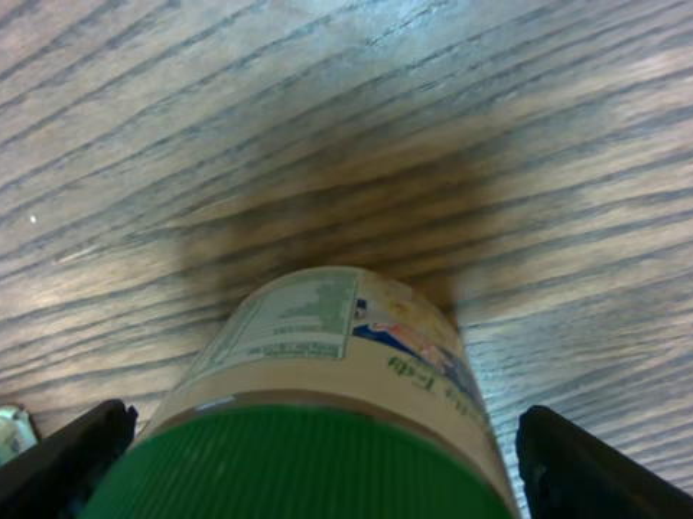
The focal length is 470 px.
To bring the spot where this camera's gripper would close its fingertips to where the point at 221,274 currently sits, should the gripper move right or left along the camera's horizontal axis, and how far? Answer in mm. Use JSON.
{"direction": "left", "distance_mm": 31}

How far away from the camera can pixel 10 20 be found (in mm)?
107

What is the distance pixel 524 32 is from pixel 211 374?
0.094 metres

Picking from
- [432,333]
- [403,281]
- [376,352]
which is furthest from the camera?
[403,281]

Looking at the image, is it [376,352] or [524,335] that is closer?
[376,352]

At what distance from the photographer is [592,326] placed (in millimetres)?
118

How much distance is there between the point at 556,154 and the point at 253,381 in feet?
0.276

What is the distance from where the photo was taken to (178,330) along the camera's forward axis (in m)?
0.127

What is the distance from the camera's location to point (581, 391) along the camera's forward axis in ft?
0.406

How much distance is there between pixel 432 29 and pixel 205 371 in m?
0.084

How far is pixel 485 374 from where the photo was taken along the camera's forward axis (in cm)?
12.4

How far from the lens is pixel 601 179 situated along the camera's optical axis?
0.355ft

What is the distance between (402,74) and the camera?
0.344ft

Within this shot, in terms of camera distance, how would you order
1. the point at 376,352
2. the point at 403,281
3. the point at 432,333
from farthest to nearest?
1. the point at 403,281
2. the point at 432,333
3. the point at 376,352

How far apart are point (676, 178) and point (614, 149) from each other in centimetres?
1.6

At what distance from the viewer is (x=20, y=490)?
0.199 ft

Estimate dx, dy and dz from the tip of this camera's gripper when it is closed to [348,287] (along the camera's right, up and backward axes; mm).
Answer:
(2, 28, -7)

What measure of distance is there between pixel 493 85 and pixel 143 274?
0.323 ft

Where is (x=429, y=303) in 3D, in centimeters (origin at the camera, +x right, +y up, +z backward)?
(2.1, -1.1, -11.7)

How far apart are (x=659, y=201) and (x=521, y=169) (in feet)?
0.107

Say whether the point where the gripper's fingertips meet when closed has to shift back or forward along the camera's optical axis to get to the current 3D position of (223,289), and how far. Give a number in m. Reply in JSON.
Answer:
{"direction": "forward", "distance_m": 0.028}

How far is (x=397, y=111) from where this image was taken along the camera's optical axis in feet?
0.352

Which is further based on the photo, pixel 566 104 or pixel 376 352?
pixel 566 104

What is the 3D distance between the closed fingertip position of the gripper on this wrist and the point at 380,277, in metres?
0.037

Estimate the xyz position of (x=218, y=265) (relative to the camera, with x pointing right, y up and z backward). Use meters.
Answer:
(-0.033, -0.002, -0.121)

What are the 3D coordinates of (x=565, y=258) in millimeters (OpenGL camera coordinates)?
(53, 0, -114)
